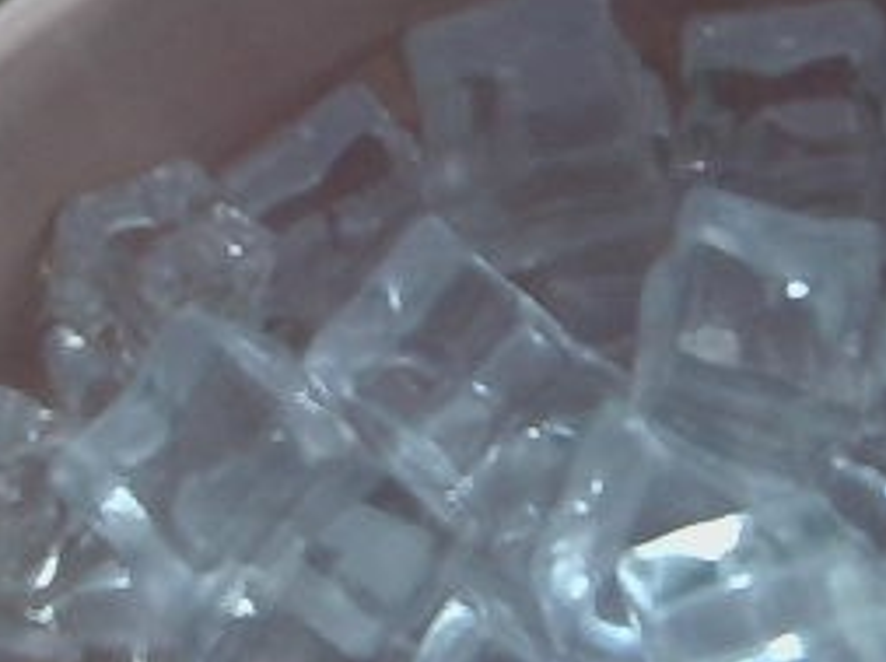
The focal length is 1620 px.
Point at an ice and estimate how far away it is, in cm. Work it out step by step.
Position in the image: (541, 106)
Edges: (425, 185), (664, 150)
Size in the image = sqrt((664 - 425)^2 + (185 - 150)^2) = 242 px
True size: about 2.6 cm
Depth = focal length * true size / size in the image = 1620 * 2.6 / 242 = 17.4 cm
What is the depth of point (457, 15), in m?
0.177
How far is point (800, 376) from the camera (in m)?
0.170
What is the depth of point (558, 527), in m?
0.169
